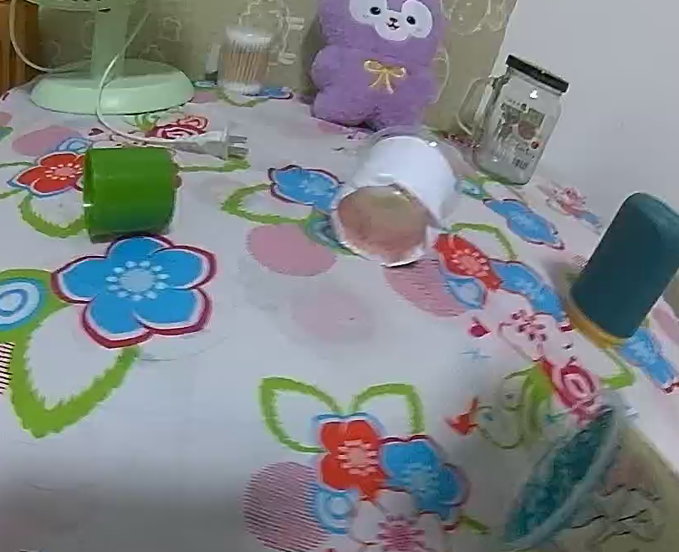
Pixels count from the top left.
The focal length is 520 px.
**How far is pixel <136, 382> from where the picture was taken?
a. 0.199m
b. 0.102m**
a

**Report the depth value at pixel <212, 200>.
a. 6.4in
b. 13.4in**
b

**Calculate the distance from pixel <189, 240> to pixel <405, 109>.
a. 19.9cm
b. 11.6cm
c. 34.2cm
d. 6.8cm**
c

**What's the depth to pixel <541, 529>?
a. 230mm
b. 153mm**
b

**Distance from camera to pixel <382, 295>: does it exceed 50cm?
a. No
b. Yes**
a

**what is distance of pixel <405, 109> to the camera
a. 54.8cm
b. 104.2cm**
a

